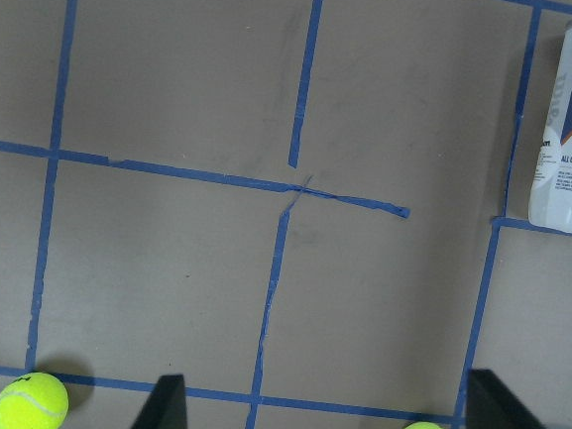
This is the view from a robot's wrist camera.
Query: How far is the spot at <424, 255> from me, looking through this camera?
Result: Approximately 511mm.
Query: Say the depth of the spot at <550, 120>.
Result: 473mm or so.
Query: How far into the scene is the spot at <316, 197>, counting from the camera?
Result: Roughly 495mm.
